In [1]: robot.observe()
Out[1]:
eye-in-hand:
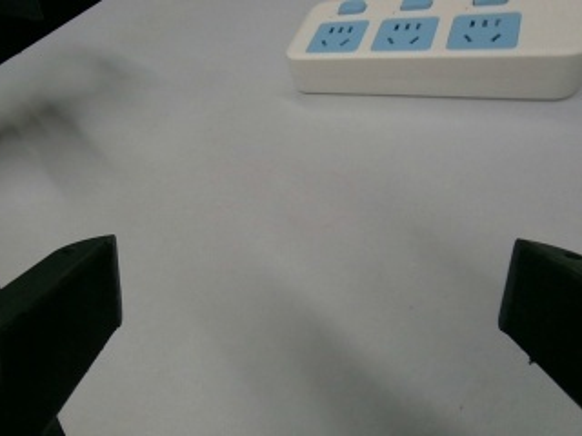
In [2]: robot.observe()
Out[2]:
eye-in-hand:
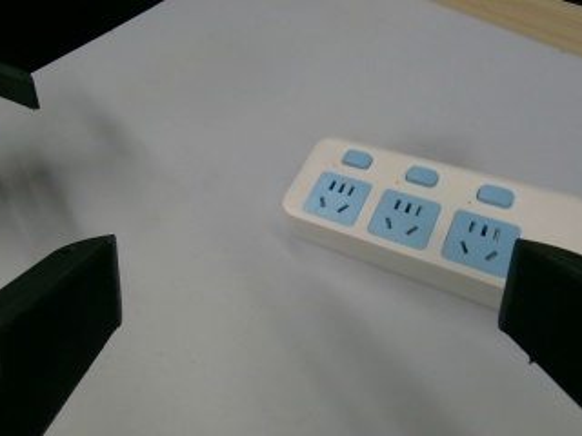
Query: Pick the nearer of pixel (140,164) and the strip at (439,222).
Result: the strip at (439,222)
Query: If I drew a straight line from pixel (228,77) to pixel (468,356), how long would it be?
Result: 0.310 m
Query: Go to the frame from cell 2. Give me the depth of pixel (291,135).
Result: 0.325 m
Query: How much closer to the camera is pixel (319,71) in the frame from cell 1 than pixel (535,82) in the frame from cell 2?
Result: 0.056 m
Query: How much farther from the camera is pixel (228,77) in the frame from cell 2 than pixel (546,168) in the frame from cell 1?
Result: 0.183 m
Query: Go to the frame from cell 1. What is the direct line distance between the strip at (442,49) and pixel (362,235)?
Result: 0.114 m
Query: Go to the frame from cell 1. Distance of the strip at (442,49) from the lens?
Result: 0.222 m
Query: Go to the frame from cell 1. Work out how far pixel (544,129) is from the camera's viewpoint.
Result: 0.211 m
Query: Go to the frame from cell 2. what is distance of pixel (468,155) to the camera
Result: 0.286 m
